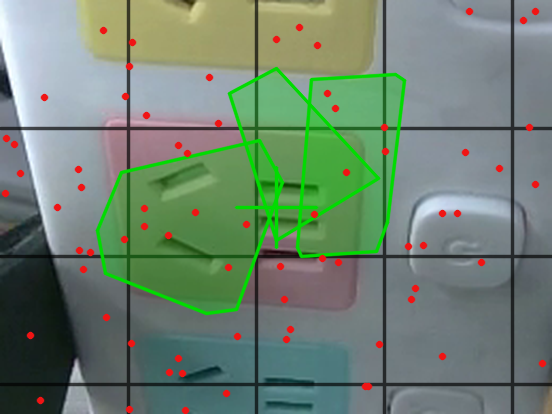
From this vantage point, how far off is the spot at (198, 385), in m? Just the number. 0.136
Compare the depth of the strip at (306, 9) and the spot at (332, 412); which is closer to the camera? strip at (306, 9)
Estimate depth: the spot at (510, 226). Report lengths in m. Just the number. 0.106
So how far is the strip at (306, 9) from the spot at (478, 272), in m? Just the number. 0.044
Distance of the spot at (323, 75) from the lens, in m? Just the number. 0.097
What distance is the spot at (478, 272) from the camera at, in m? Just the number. 0.112
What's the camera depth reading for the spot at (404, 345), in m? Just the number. 0.124
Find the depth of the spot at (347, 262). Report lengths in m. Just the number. 0.115
